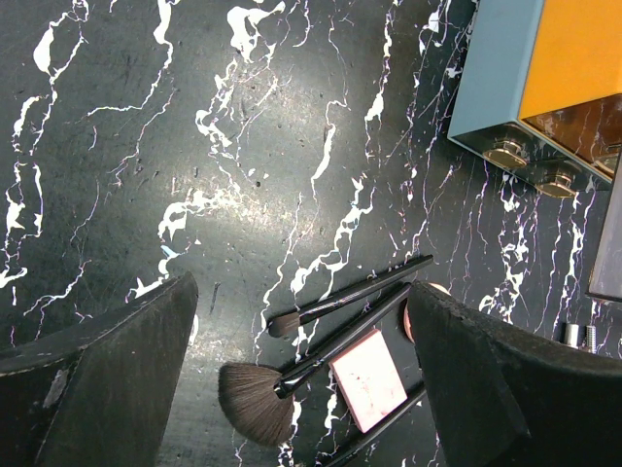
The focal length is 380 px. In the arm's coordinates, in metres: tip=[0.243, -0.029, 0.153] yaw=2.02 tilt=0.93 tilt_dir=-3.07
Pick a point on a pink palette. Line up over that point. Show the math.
Pink palette: at (365, 374)
Spot straight below the gripper: (215, 256)
Offset right in the image ≈ 0.124 m
Offset up in the image ≈ -0.102 m
Image right, in the arm's axes = (cos(yaw), sin(yaw)) = (cos(2.02), sin(2.02)) = (-0.434, 0.901)
Image up, in the arm's axes = (-sin(yaw), cos(yaw)) = (-0.901, -0.434)
Move = offset right * image right + offset up * image up = 0.124 * (-0.434, 0.901) + (-0.102) * (-0.901, -0.434) = (0.038, 0.156) m
Goal = tip + move = (0.243, -0.029) + (0.038, 0.156) = (0.281, 0.127) m
Distance to move = sqrt(0.038^2 + 0.156^2) = 0.161 m
Lined up to begin with (within 0.02 m)? 0.161 >= 0.02, so no
